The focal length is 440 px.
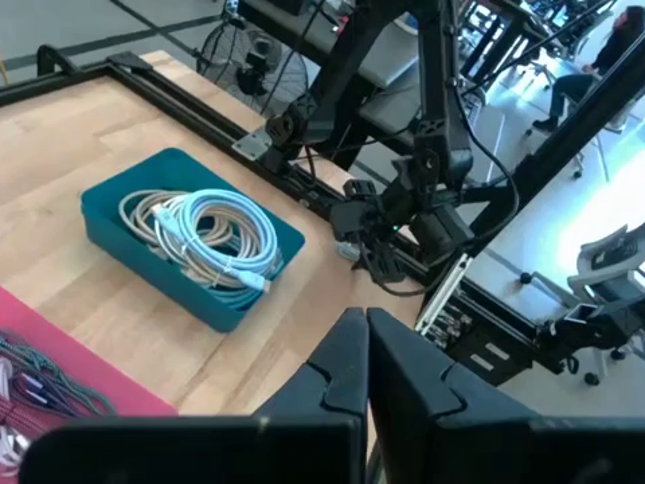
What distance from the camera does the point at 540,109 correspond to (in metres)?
4.021

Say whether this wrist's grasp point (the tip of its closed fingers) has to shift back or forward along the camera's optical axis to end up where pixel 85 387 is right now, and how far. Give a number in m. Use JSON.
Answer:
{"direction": "forward", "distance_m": 0.324}

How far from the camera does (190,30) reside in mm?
2895

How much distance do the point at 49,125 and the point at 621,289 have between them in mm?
2200

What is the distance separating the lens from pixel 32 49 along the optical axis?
6.927 ft

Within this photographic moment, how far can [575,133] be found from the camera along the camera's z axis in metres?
0.562

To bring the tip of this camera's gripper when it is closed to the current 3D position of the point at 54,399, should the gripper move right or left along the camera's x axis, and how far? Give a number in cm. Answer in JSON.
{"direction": "left", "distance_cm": 27.1}

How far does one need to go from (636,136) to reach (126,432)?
254.60 inches

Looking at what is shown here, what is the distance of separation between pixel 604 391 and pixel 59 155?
8.314 ft

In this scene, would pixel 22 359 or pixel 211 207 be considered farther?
pixel 211 207

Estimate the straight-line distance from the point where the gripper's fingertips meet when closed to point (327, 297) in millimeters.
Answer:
573

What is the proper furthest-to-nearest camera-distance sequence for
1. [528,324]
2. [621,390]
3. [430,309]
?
[621,390]
[528,324]
[430,309]

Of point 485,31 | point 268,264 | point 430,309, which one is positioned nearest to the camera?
point 268,264

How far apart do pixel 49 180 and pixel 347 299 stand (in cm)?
46.6

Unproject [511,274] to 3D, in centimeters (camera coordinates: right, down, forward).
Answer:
(107.0, 18.7, 245.8)

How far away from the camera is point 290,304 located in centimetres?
64.0

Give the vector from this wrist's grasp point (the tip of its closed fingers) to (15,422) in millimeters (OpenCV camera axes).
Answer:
(-290, 145, 281)

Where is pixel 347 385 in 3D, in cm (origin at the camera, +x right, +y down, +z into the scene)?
(0.4, 2.2, 6.7)

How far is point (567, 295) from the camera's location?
2481mm

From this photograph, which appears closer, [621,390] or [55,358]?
[55,358]

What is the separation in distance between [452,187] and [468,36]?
3350 millimetres

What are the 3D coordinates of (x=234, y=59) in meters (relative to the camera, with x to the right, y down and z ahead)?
(-0.428, -0.884, 2.113)

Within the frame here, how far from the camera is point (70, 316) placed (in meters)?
0.492

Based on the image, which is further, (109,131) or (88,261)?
(109,131)

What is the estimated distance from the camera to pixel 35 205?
568 millimetres

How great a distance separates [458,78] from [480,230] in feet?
0.829

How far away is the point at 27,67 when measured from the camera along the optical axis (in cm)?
200.4
